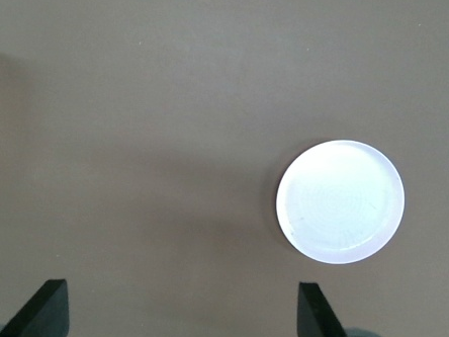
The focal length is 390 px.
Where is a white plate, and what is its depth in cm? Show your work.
Location: (339, 203)
Edges: (276, 202), (403, 202)
Apparent span = 403 - 276 = 127 px
True span: about 18.9 cm
Distance from the camera = focal length * true span / apparent span = 390 * 18.9 / 127 = 58.0 cm
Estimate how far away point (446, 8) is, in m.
0.550
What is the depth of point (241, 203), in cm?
59.6
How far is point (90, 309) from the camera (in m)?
0.625
